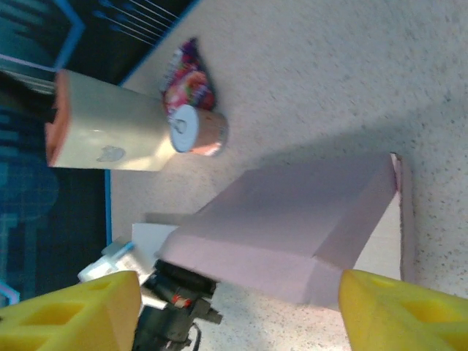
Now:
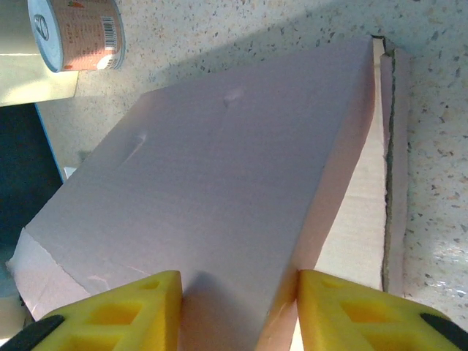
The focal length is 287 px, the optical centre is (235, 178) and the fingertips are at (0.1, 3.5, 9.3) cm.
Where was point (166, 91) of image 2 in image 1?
[263, 170]
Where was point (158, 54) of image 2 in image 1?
[254, 152]
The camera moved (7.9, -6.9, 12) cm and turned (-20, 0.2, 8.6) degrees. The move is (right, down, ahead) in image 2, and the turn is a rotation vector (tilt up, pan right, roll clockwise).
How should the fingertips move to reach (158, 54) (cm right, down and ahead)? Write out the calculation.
Match in image 1: (254, 152)
Lens distortion: small
Corrected for the turn = (254, 152) rotated by (20, -0.2, -8.6) degrees = (242, 41)
Parallax in x = 242 − 158 = 84 px
Pixels from centre = 242 − 235 = 7 px
Depth = (focal length × move right − pixels from centre × move ahead) ÷ parallax = (287 × 7.9 − 7 × 12) ÷ 84 = (2267.3 − 84) ÷ 84 = 2183.3 ÷ 84 = 26.0 cm
Right of the camera = (x − centre x) × depth ÷ focal length = (158 − 235) × 26.0 ÷ 287 = -7.0 cm
Down from the camera = (y − centre y) × depth ÷ focal length = (54 − 178) × 26.0 ÷ 287 = -11.2 cm
Offset = (right, down, depth) − fingertips = (-7.0, -11.2, 26.0) − (0.1, 3.5, 9.3) = (-7.1, -14.7, 16.7) cm
Would the fingertips close on that exact spot? no
